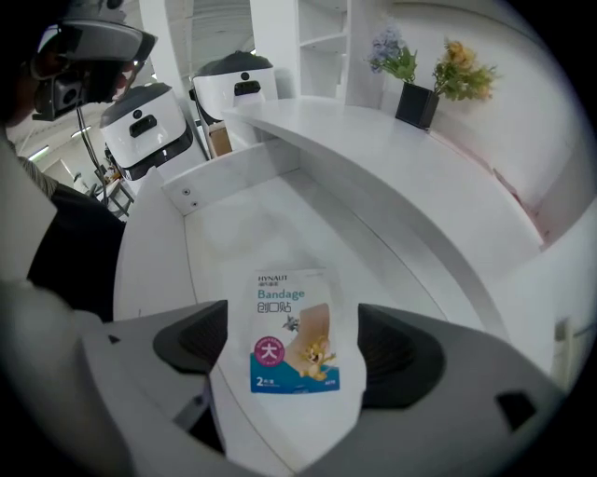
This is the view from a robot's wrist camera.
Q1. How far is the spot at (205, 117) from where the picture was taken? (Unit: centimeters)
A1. 66 cm

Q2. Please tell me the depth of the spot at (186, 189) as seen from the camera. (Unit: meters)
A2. 0.22 m

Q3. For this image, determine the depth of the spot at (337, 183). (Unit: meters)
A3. 0.24 m

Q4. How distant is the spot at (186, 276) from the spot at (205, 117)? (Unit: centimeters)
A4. 105 cm

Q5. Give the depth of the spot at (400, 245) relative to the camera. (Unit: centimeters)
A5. 18 cm

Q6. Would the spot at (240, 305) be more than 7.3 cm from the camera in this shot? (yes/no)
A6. Yes

